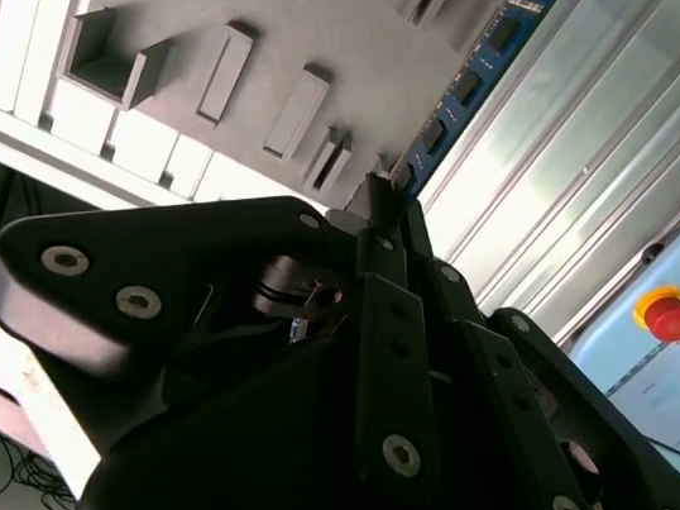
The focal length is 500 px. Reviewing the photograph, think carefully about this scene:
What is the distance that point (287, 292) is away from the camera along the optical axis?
0.11 metres

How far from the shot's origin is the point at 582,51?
0.28 meters

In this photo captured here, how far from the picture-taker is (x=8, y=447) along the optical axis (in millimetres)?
1539

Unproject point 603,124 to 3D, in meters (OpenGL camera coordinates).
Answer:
(0.163, 0.081, -0.304)

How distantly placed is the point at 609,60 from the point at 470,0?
0.09 meters

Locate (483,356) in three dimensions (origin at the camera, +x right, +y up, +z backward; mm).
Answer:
(27, -19, -95)

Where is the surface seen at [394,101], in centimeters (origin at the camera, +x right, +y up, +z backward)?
(3.3, 9.1, -29.5)

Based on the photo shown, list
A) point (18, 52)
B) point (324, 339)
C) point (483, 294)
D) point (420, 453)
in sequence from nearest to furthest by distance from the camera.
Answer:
point (420, 453) < point (324, 339) < point (18, 52) < point (483, 294)

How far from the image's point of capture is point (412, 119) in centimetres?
30.0

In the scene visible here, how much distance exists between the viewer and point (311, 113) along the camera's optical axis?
11.33 inches

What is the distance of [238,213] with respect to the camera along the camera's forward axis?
0.11m

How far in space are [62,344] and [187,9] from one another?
0.25 metres

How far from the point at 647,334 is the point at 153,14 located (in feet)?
1.24

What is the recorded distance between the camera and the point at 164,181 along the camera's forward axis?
33.3 cm

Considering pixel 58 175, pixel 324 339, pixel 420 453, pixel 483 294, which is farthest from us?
pixel 483 294

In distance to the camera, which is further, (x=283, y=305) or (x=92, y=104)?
(x=92, y=104)

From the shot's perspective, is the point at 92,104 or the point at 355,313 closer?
the point at 355,313

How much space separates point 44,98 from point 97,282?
0.29 metres

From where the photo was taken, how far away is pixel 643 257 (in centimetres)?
34.1

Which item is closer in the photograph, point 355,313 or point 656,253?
point 355,313

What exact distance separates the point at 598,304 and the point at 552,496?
343 millimetres

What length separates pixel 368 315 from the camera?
0.09m

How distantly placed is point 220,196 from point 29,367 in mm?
273
